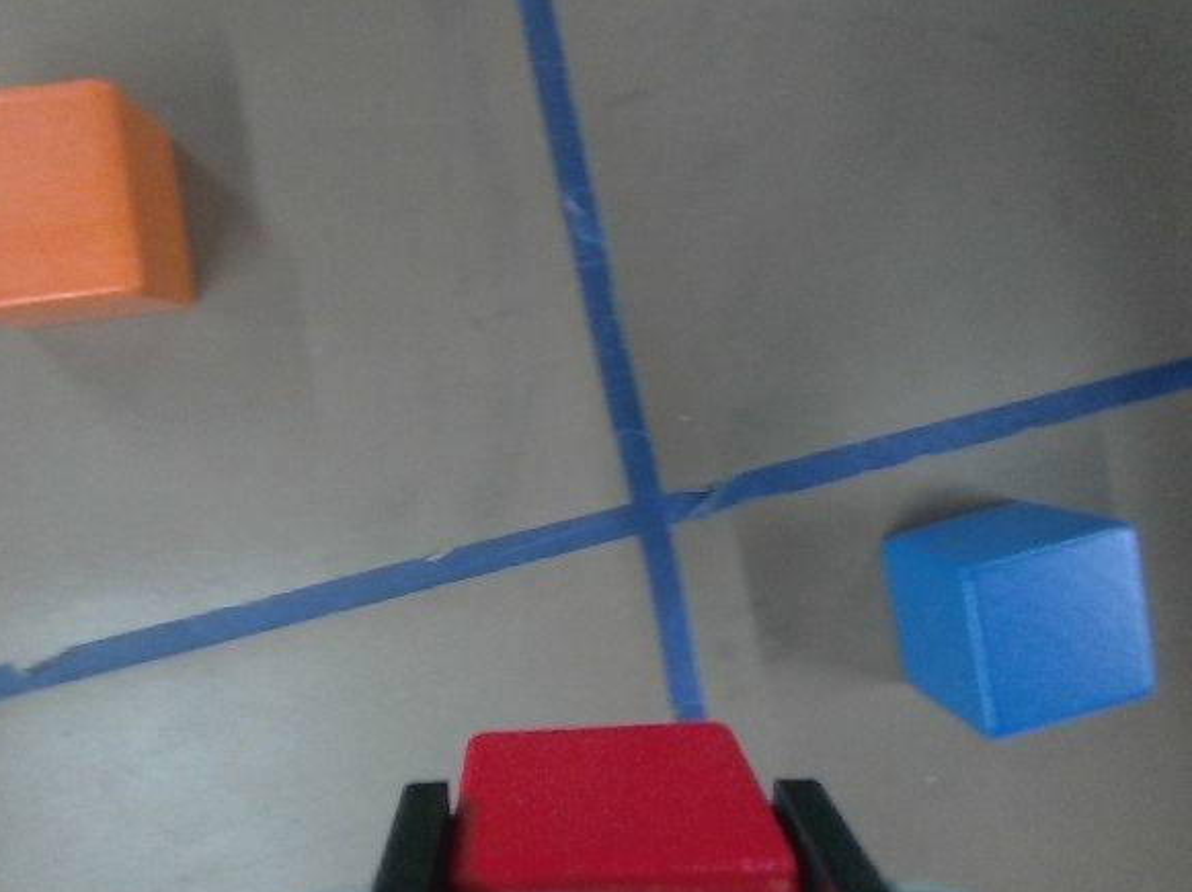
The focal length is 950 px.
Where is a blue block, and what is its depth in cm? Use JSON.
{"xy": [1016, 599], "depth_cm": 24.6}
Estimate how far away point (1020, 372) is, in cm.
29.2
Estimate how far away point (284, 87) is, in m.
0.263
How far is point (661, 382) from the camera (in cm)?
28.2
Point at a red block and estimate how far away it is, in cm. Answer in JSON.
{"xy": [624, 852], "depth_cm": 13.6}
